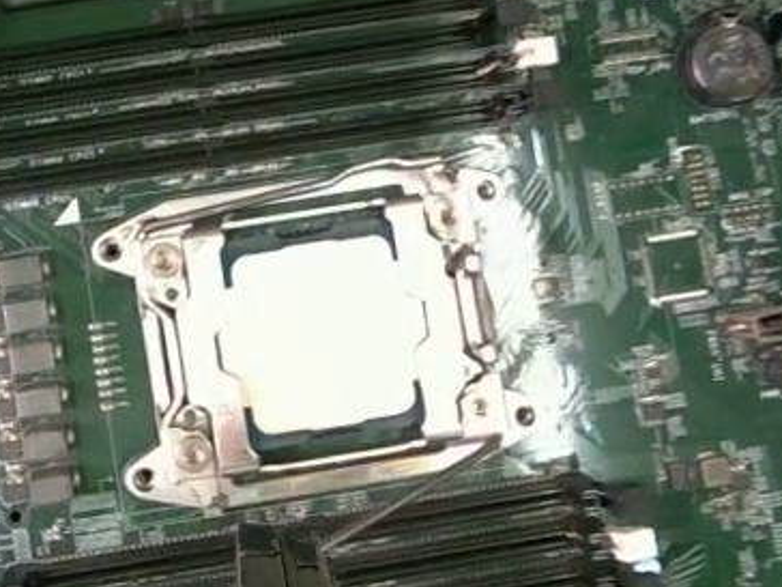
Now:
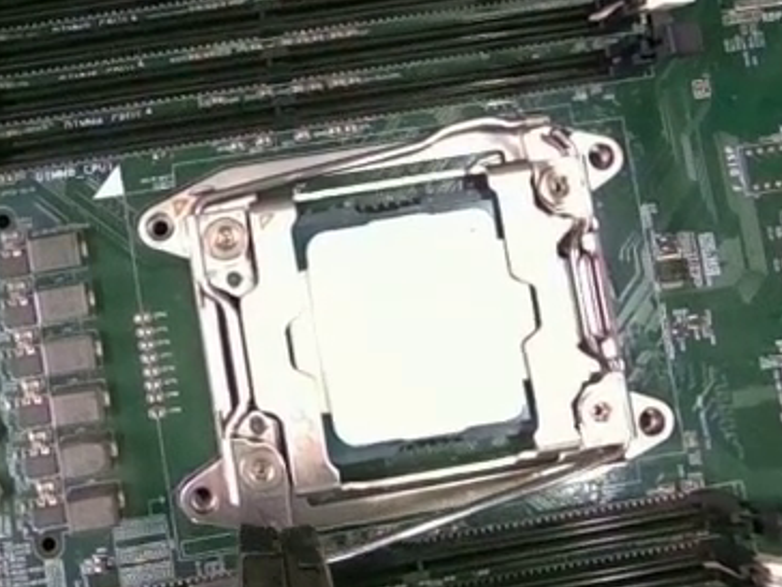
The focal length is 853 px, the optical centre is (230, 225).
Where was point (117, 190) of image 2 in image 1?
[74, 218]
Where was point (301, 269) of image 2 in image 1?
[228, 286]
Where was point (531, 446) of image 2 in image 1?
[421, 435]
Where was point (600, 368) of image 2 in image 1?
[480, 370]
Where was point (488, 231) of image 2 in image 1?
[385, 254]
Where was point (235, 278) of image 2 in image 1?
[172, 293]
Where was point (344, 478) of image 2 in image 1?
[263, 461]
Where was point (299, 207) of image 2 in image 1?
[227, 233]
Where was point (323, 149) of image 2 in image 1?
[249, 184]
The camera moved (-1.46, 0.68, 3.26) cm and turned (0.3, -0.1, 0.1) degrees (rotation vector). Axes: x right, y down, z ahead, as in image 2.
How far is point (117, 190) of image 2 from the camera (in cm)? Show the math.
In image 1: (74, 218)
Lens distortion: small
Corrected for the turn = (74, 218) rotated by (-0.3, 0.1, -0.1) degrees = (76, 223)
Parallax in x = 76 - 117 = -41 px
Pixels from centre = 76 - 230 = -154 px
Depth = (focal length * move right - pixels from centre * move ahead) / parallax = (853 * (-1.46) - (-154) * 3.26) / (-41) = (-1245.38 - (-502.04)) / (-41) = -743.34 / (-41) = 18.1 cm
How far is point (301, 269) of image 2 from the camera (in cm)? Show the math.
In image 1: (228, 286)
Lens distortion: small
Corrected for the turn = (228, 286) rotated by (-0.3, 0.1, -0.1) degrees = (230, 290)
Parallax in x = 230 - 301 = -71 px
Pixels from centre = 230 - 230 = 0 px
Depth = (focal length * move right - pixels from centre * move ahead) / parallax = (853 * (-1.46) - 0 * 3.26) / (-71) = (-1245.38 - 0) / (-71) = -1245.38 / (-71) = 17.5 cm
